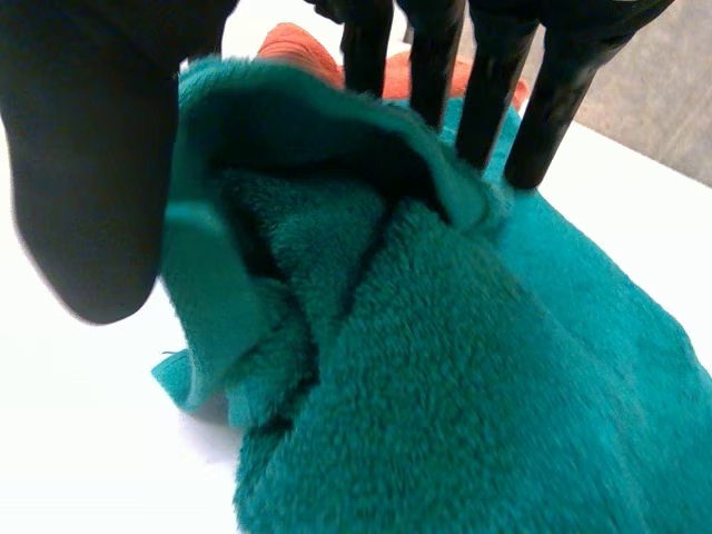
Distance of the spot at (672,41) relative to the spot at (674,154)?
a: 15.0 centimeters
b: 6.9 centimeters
a: 15.0 centimeters

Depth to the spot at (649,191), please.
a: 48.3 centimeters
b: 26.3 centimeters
a: 48.3 centimeters

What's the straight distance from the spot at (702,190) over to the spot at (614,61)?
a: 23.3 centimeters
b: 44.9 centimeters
a: 23.3 centimeters

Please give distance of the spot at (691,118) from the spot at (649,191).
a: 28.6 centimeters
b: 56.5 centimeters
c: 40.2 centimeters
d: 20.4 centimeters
d: 20.4 centimeters

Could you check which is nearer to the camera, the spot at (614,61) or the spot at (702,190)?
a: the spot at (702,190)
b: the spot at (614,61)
a: the spot at (702,190)

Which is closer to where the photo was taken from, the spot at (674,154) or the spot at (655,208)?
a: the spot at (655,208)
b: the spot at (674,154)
a: the spot at (655,208)

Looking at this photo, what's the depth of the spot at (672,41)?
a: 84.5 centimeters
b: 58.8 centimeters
b: 58.8 centimeters

